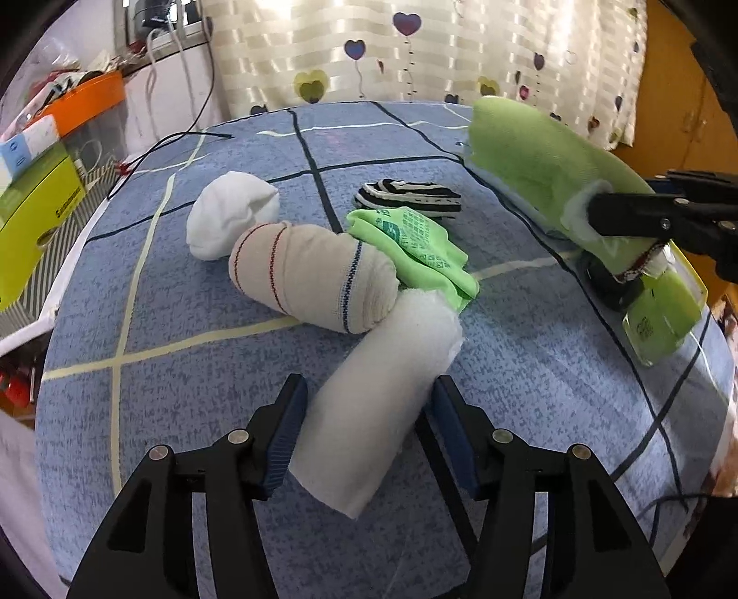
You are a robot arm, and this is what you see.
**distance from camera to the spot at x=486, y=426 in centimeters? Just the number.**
7.9

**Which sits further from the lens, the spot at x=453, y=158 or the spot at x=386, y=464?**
spot at x=453, y=158

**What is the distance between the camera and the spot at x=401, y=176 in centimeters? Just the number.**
24.6

